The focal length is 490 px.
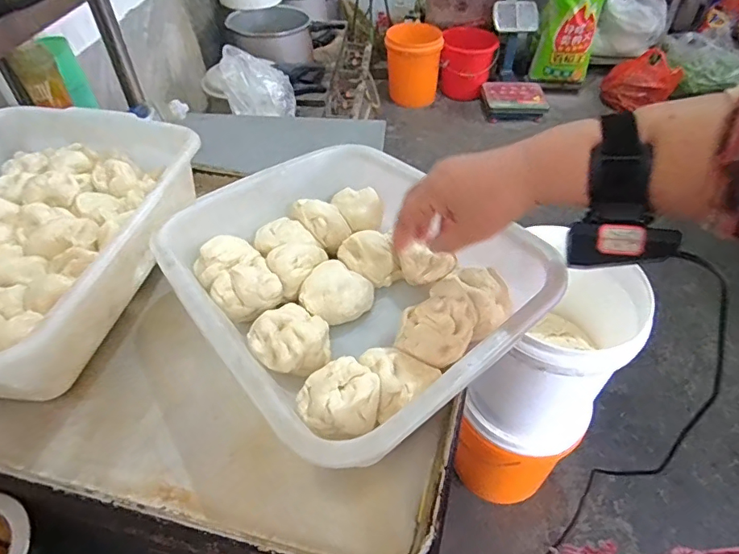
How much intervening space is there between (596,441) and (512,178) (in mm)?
1312

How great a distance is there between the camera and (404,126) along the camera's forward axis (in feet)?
8.29

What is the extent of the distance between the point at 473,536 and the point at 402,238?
1.10 meters

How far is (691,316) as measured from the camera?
68.91 inches

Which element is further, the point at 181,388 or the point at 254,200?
the point at 254,200

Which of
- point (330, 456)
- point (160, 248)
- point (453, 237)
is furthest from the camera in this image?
point (160, 248)

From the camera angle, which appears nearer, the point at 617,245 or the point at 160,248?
the point at 617,245

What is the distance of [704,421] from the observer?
4.558ft

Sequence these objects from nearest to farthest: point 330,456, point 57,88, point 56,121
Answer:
point 330,456 < point 56,121 < point 57,88

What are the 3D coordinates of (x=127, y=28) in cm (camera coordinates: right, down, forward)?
(-74.7, -77.4, 158.7)

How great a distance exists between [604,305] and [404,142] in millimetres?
1717

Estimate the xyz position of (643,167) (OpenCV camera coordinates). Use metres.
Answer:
(0.173, -0.069, 0.295)

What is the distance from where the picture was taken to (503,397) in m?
1.01

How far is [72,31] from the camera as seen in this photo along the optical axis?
1.38m

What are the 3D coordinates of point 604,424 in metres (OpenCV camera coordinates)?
(0.711, 0.448, 1.431)

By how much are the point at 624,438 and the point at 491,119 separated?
73.34 inches

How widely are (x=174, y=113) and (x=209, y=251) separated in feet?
2.27

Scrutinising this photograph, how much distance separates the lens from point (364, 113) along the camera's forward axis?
94.19 inches

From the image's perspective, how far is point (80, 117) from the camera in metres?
0.62

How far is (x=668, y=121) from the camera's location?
28.7 centimetres

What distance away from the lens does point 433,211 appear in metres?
0.38

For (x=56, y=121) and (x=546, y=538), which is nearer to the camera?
(x=56, y=121)

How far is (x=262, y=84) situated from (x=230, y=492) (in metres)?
1.26
